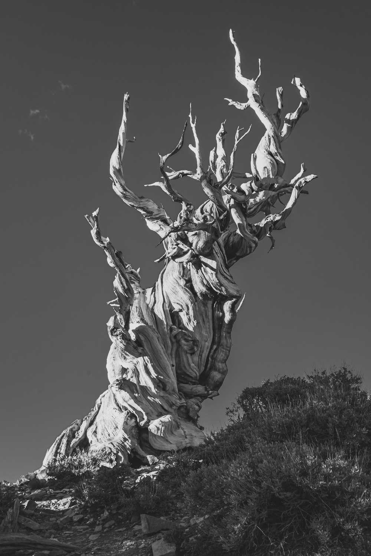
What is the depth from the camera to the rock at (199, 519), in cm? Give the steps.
Opposite edges: (189, 521), (208, 517)
Physical size parallel to the image plane ≈ 18.8 cm
Apparent size = √((208 − 189)² + (521 − 517)²) = 19 px
Focal length ≈ 430 px
Depth = focal length × physical size ÷ apparent size = 430 × 18.8 ÷ 19 = 425.5 cm
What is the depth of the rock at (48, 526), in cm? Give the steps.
Opposite edges: (41, 526), (58, 524)
Physical size parallel to the image plane ≈ 18.9 cm
Apparent size = √((58 − 41)² + (526 − 524)²) = 17 px
Depth = focal length × physical size ÷ apparent size = 430 × 18.9 ÷ 17 = 478.1 cm
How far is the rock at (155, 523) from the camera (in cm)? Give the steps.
Opposite edges: (141, 527), (174, 524)
Physical size parallel to the image plane ≈ 33.2 cm
Apparent size = √((174 − 141)² + (527 − 524)²) = 33 px
Depth = focal length × physical size ÷ apparent size = 430 × 33.2 ÷ 33 = 432.6 cm
